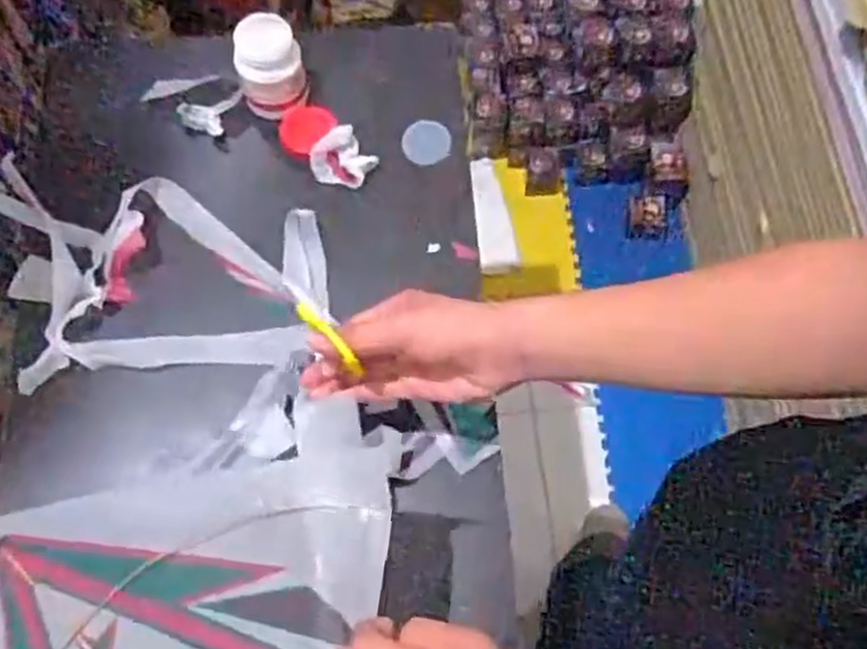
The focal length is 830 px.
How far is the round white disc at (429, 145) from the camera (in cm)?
77.7
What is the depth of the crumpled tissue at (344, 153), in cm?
75.7
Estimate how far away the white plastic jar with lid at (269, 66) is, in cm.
74.4
